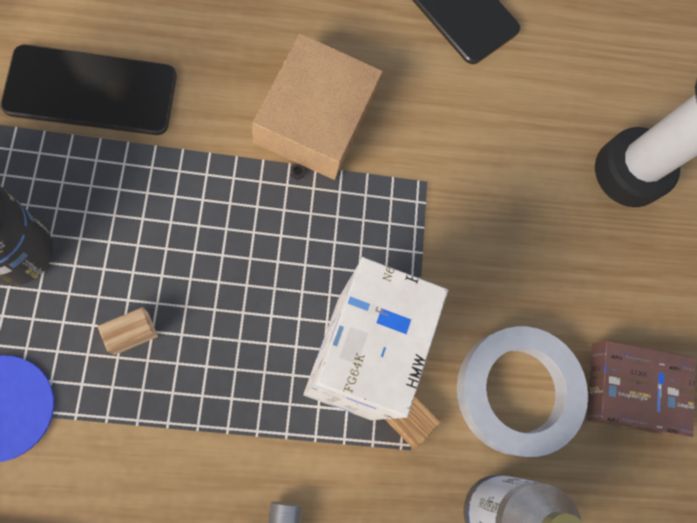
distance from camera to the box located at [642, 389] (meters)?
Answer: Approx. 0.600 m
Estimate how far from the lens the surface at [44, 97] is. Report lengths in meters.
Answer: Approx. 0.618 m
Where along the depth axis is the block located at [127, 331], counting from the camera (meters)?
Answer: Approx. 0.551 m
